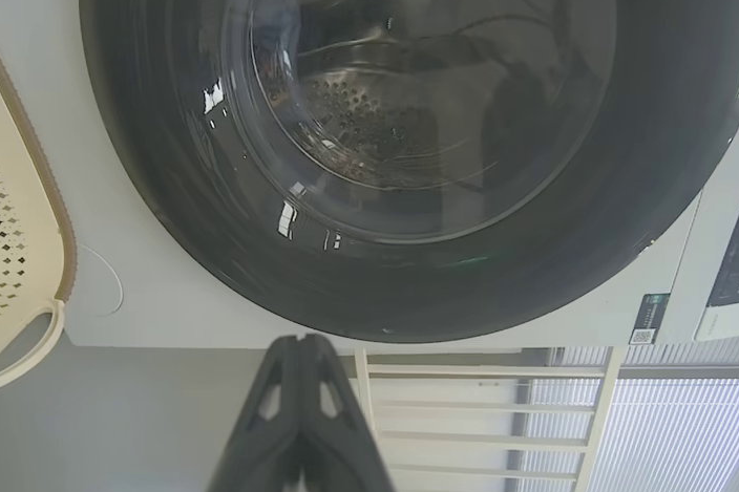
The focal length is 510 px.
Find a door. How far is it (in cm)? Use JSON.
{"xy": [147, 103], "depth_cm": 39.3}
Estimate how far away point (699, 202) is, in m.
0.416
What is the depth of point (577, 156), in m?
0.396
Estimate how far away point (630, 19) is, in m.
0.343
